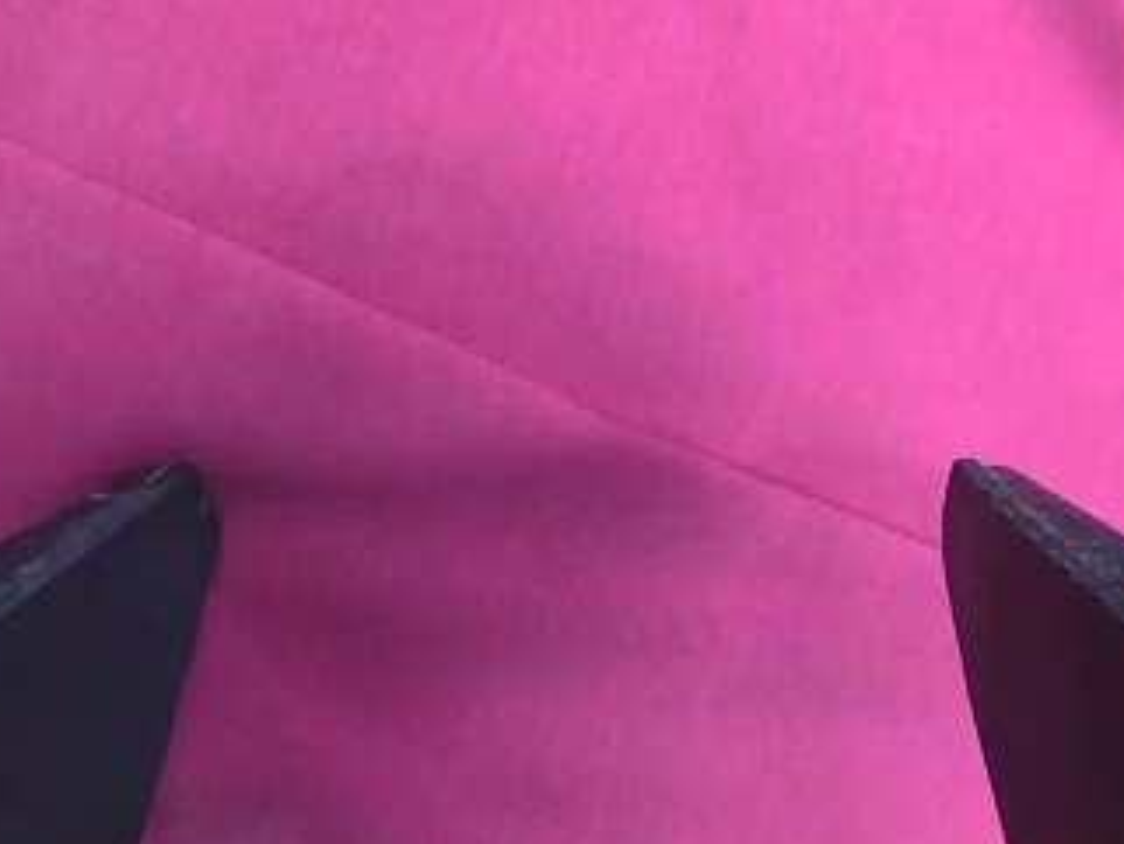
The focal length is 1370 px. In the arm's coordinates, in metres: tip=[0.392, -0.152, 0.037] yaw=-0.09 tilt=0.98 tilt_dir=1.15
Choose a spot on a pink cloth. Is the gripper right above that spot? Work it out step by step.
Pink cloth: pixel (572, 29)
Spot straight below the gripper: (511, 482)
Error right in the image ≈ 0.007 m
Error up in the image ≈ 0.055 m
Image right, in the arm's axes = (cos(yaw), sin(yaw)) = (cos(-0.09), sin(-0.09)) = (0.996, -0.090)
Image up, in the arm's axes = (-sin(yaw), cos(yaw)) = (0.090, 0.996)
Move = error right × image right + error up × image up = 0.007 × (0.996, -0.090) + 0.055 × (0.090, 0.996) = (0.012, 0.054) m
New position = tip + move = (0.392, -0.152) + (0.012, 0.054) = (0.404, -0.098) m
Distance to move = √(0.012² + 0.054²) = 0.055 m
Lined up (within 0.02 m)? 0.055 ≥ 0.02, so no
